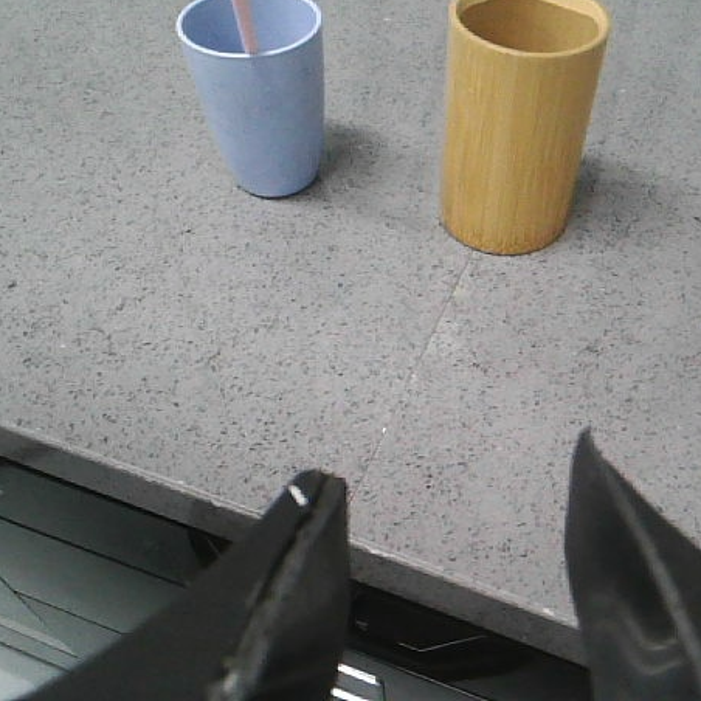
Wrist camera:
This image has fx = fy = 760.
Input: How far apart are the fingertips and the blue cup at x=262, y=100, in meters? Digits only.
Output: 0.350
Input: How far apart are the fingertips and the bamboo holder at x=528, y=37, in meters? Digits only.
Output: 0.367
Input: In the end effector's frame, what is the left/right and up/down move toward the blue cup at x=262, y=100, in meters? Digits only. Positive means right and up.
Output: -0.102, 0.032
